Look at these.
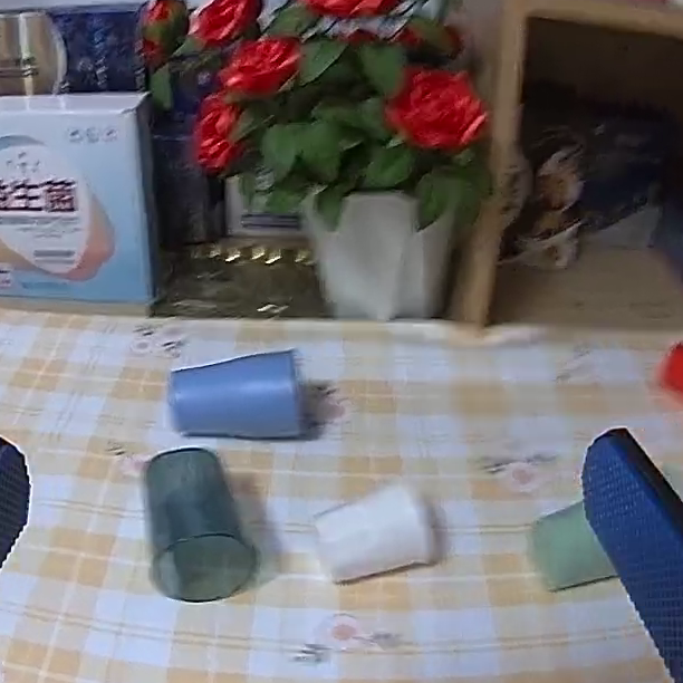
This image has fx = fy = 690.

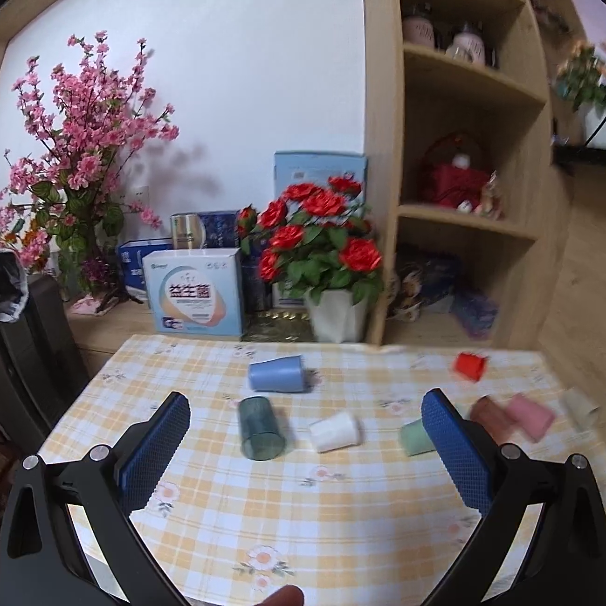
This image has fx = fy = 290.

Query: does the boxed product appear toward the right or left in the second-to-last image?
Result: Left
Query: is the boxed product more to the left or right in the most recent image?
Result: Left
